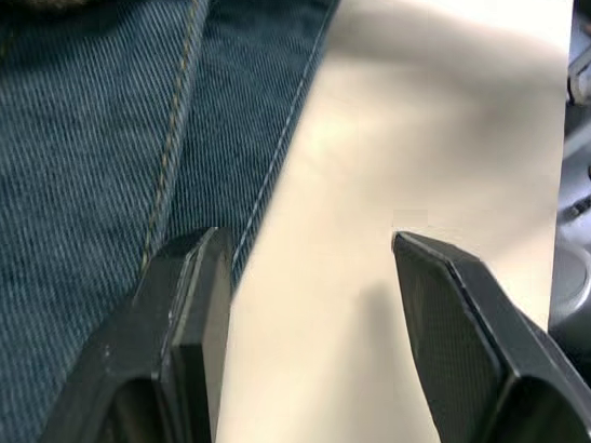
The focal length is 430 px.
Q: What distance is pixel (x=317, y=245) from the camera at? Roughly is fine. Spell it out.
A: Eleven centimetres
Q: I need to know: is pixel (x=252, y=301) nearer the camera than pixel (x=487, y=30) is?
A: Yes
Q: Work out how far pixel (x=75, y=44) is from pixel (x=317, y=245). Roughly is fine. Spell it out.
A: Eight centimetres
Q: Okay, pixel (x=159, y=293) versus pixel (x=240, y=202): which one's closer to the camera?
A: Pixel (x=159, y=293)
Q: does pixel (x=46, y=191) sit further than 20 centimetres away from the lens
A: No
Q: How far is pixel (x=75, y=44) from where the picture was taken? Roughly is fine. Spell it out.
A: Ten centimetres
